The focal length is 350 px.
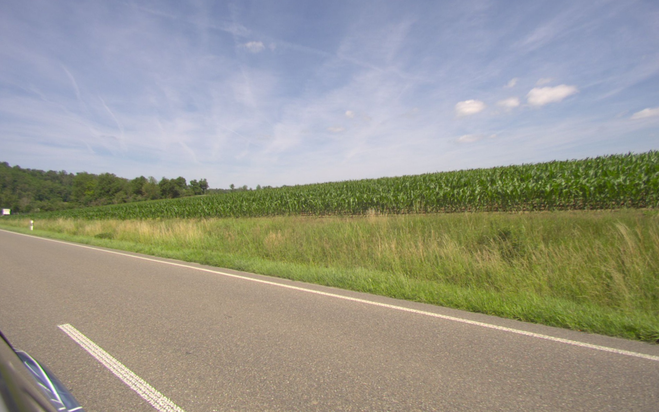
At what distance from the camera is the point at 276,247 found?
11.3 m

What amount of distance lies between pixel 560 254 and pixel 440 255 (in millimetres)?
2347

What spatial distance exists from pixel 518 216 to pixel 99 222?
31313 millimetres

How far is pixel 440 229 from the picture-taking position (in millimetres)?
9677

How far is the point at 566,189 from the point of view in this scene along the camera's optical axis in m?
10.0

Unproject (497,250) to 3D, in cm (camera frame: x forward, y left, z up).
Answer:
(798, -381, -97)

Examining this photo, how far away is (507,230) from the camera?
26.4 feet

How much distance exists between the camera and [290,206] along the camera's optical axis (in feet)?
51.9

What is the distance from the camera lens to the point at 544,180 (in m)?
11.1

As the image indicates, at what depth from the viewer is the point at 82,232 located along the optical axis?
2377 cm

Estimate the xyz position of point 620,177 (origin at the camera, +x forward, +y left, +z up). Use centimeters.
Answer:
(1002, -824, 79)

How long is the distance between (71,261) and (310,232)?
788 centimetres

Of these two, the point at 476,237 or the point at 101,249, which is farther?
the point at 101,249

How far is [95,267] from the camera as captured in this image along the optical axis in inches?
383

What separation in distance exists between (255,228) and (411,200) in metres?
6.41

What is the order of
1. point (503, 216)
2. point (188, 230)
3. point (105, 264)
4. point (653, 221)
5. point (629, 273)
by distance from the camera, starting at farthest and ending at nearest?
point (188, 230), point (105, 264), point (503, 216), point (653, 221), point (629, 273)

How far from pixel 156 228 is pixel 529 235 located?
17.3 m

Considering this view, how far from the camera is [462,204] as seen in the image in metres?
12.1

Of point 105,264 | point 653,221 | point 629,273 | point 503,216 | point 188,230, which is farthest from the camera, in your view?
point 188,230

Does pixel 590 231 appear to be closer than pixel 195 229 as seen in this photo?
Yes

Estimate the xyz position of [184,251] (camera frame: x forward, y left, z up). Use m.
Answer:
(12.18, 5.10, -1.56)

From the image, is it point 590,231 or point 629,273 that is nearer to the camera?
point 629,273

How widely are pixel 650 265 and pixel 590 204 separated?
3589 mm
